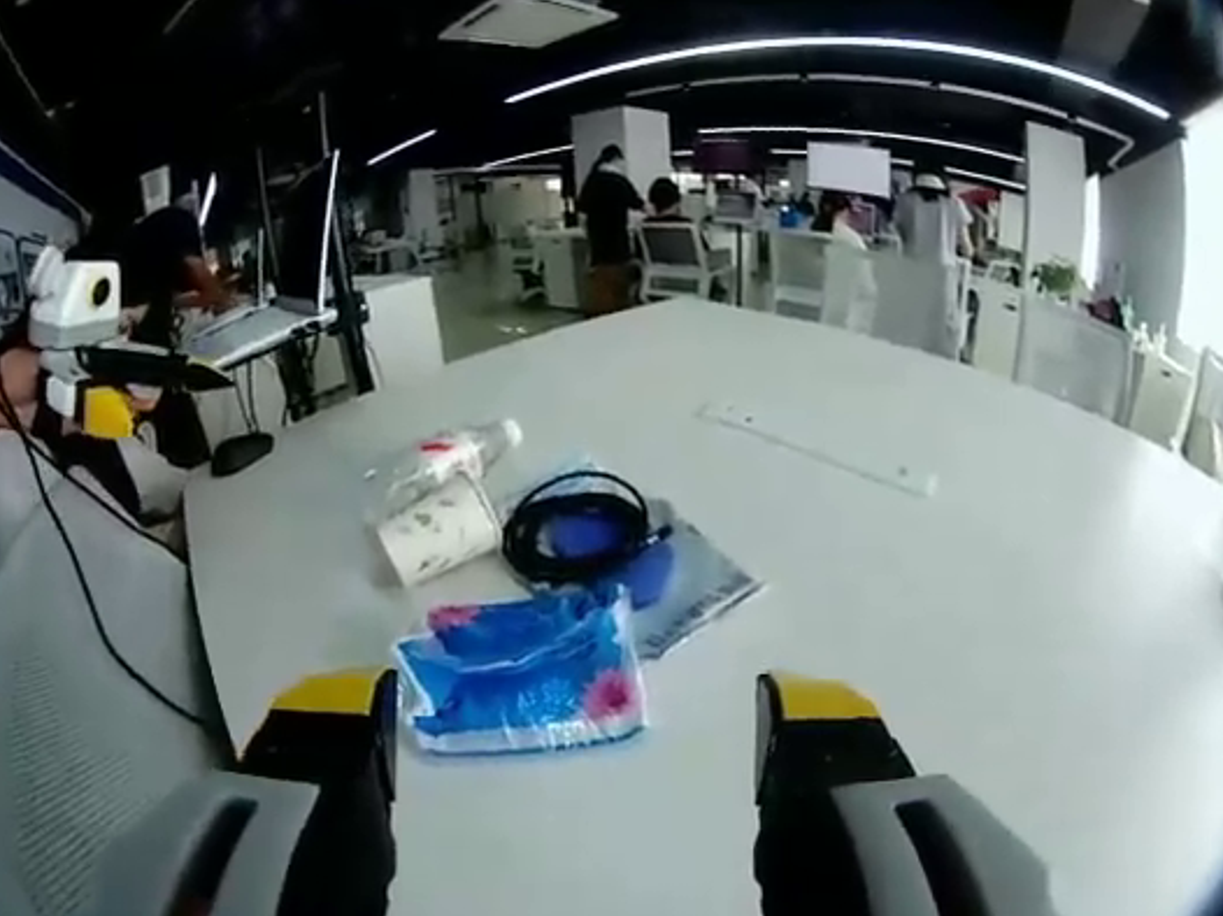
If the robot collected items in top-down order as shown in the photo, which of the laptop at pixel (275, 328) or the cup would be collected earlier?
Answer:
the laptop
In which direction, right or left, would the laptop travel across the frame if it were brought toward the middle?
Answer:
right
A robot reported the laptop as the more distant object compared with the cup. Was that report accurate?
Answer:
yes
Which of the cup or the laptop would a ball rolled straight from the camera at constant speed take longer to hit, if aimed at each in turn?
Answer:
the laptop
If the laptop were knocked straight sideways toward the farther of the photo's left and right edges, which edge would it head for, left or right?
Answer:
right
